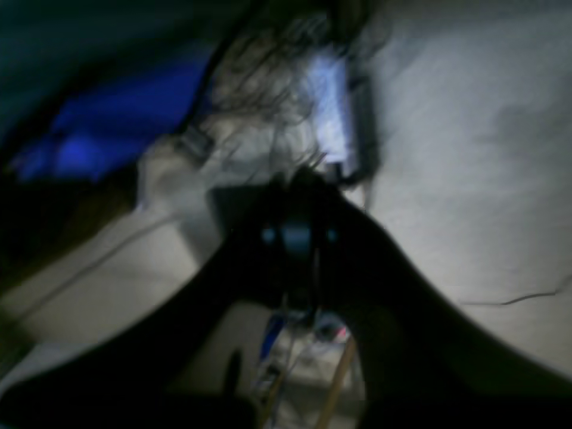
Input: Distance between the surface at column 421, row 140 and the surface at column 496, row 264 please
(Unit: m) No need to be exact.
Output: Roughly 0.13 m
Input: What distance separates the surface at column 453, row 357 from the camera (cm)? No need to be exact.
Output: Roughly 5 cm
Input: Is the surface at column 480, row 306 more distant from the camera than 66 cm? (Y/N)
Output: N
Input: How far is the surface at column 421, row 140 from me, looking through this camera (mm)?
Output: Roughly 247 mm
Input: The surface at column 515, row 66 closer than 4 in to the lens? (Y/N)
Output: N
